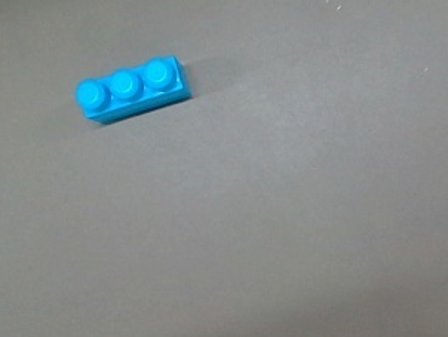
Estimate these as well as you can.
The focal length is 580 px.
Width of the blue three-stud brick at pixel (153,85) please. 45 millimetres
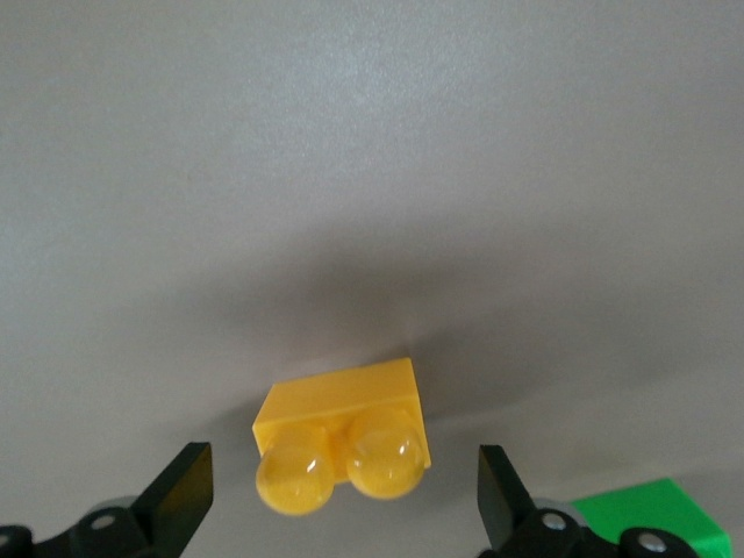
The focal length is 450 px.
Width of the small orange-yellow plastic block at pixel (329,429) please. 56 millimetres
